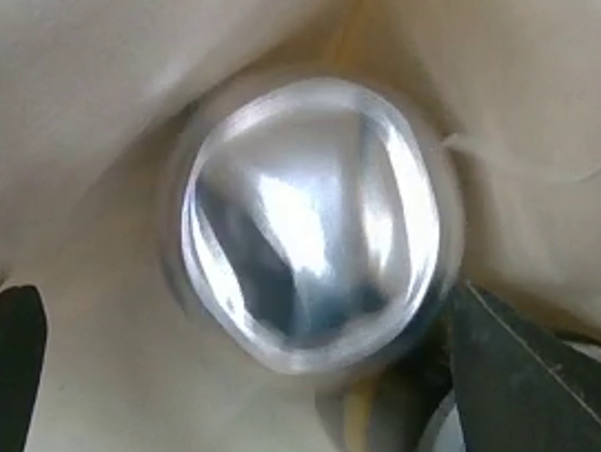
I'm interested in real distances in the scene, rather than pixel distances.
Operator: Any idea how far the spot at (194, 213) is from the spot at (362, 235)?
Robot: Approx. 2.7 cm
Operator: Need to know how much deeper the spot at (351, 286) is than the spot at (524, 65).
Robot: Approx. 3.0 cm
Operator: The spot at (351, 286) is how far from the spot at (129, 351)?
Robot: Approx. 16.6 cm
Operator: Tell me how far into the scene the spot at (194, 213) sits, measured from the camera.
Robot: Approx. 14.0 cm
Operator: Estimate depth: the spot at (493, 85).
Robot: Approx. 12.0 cm
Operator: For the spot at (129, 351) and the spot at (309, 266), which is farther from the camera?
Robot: The spot at (129, 351)
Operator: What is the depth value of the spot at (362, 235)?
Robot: Approx. 13.8 cm
